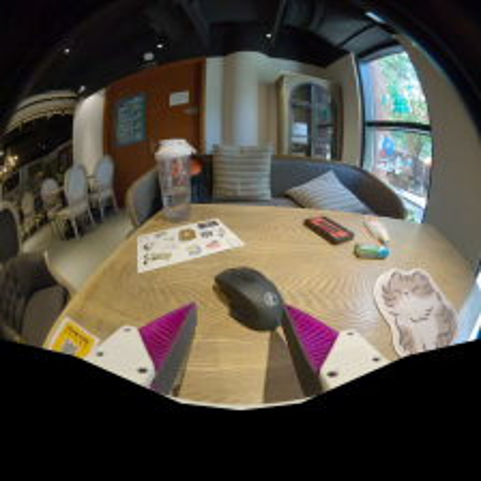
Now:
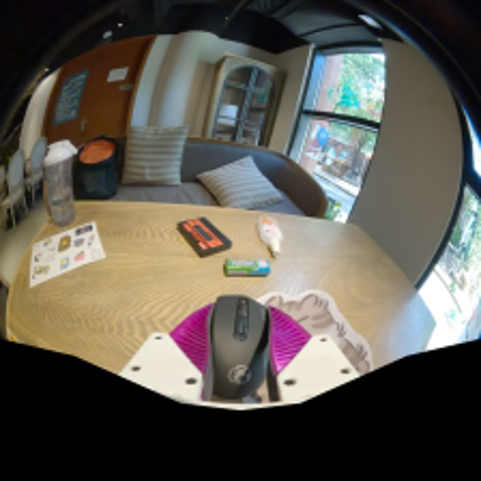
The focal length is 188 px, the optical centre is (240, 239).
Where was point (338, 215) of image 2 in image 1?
[414, 221]
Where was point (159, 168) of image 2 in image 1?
[250, 184]
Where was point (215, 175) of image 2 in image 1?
[304, 189]
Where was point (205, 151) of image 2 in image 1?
[290, 167]
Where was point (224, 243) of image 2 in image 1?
[349, 234]
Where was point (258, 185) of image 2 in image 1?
[344, 198]
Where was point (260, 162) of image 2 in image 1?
[341, 175]
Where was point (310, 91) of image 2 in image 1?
[366, 102]
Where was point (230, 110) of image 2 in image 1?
[301, 128]
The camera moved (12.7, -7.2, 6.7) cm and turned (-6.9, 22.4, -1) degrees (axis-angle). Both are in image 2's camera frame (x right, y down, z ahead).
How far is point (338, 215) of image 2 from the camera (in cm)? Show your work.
Same point in image 1: (414, 221)
Lens distortion: too large to triangulate
Depth ≈ 149.6 cm
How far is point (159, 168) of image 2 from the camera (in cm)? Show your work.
Same point in image 1: (250, 184)
Lens distortion: too large to triangulate
Depth ≈ 111.2 cm
